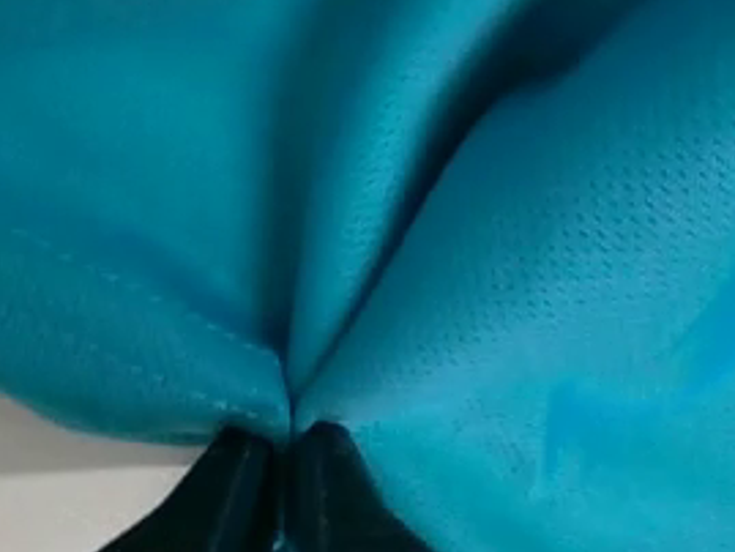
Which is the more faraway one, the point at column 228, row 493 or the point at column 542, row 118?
The point at column 542, row 118
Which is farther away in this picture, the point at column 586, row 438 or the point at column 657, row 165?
The point at column 586, row 438
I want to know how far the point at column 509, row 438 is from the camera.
151 mm
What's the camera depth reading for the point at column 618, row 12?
136 mm
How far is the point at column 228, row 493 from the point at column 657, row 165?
64 mm
